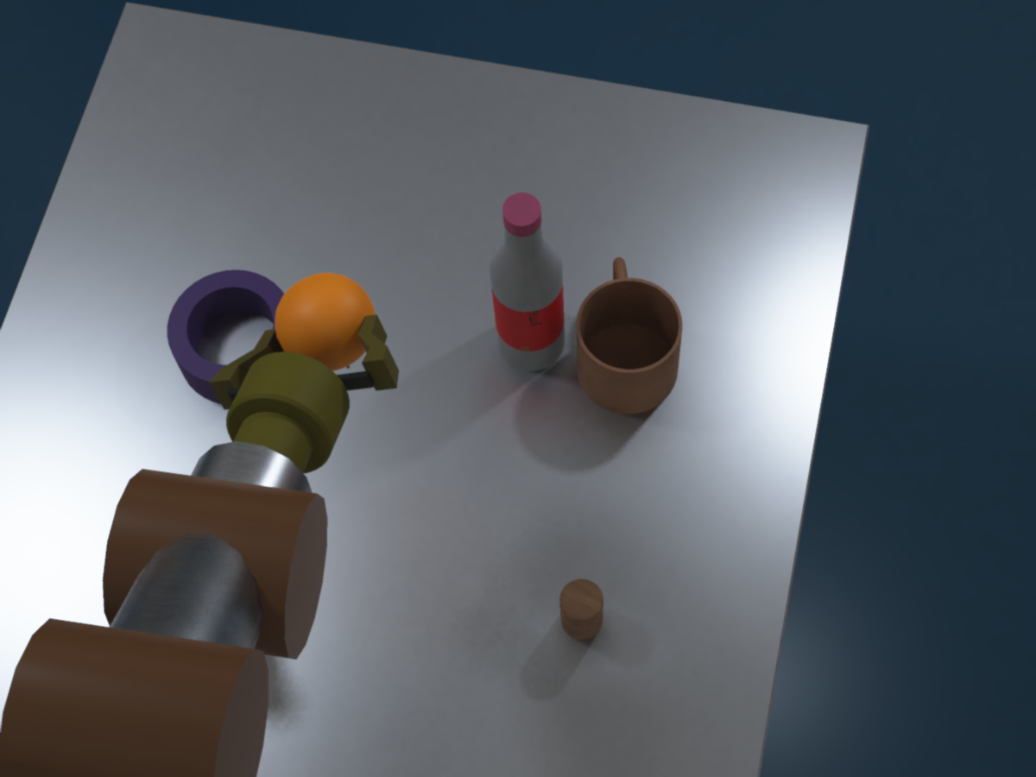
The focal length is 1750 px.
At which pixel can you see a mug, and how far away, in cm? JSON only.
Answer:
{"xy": [628, 341], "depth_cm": 155.7}

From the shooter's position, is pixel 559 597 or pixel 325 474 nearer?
pixel 559 597

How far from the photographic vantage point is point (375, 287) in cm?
159.4

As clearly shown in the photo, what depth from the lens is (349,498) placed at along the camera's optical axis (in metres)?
1.51

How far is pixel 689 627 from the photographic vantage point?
1450 millimetres

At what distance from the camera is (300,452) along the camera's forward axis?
1.16 metres

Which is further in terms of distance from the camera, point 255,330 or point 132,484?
point 255,330

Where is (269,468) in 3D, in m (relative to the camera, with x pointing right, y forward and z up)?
(-0.158, 1.118, -0.051)

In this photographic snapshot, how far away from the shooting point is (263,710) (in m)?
0.98

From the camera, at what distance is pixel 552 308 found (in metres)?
1.46

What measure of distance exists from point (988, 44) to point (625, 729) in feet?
5.09

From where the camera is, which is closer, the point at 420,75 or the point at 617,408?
the point at 617,408

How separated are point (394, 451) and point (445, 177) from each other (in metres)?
0.28

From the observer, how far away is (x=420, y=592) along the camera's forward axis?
1.47 meters

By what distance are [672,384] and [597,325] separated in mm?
85

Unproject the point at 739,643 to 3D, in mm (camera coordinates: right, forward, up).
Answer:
(182, 1442, -210)

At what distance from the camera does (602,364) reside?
1.46 m

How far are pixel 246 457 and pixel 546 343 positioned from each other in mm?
447
